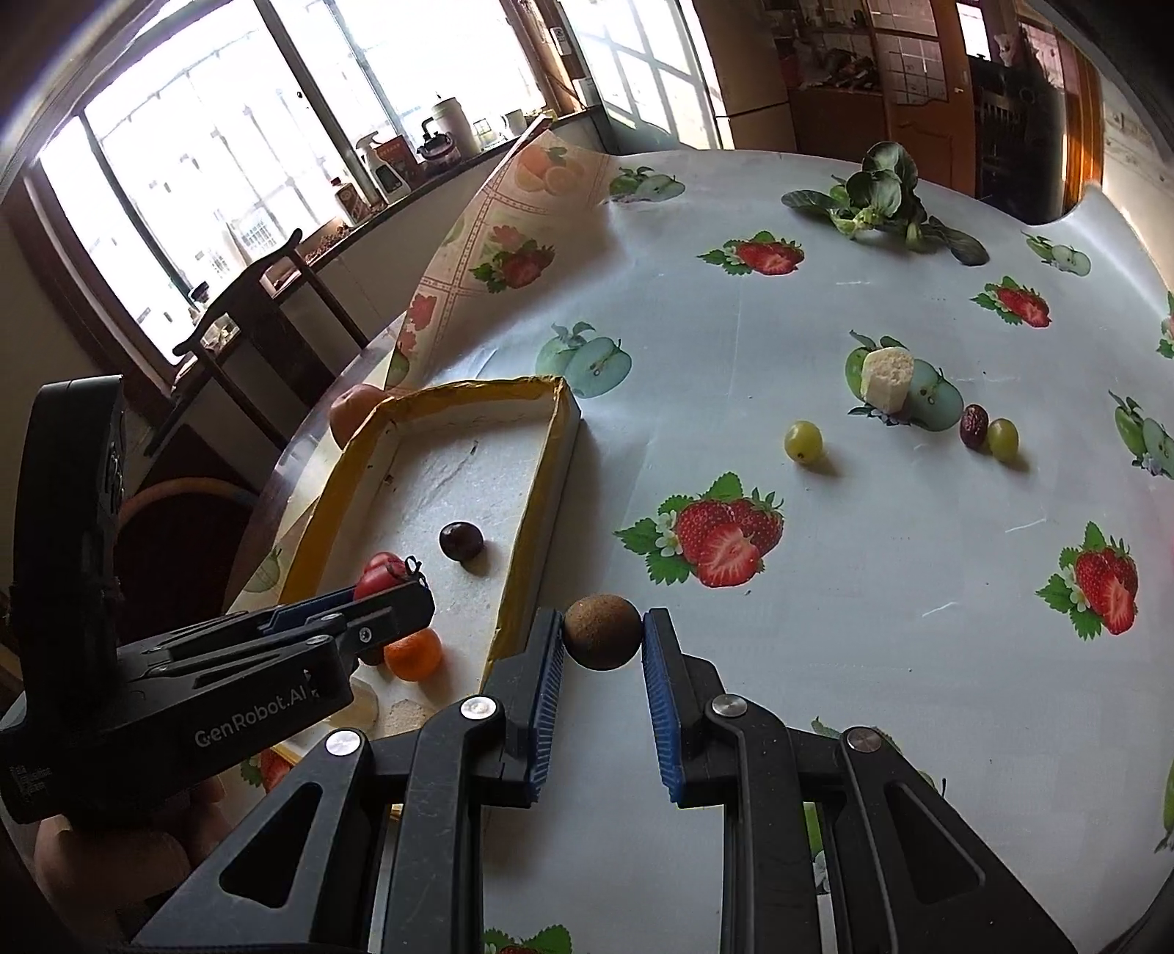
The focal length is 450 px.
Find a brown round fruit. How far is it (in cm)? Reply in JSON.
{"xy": [602, 631], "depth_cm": 11.2}
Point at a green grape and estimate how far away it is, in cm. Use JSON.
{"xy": [804, 440], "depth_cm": 24.2}
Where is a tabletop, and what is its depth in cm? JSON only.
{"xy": [844, 660], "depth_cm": 18.2}
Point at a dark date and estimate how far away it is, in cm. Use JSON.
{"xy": [974, 425], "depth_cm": 20.6}
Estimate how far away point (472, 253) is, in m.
0.430
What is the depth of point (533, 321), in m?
0.402
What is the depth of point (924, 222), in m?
0.297
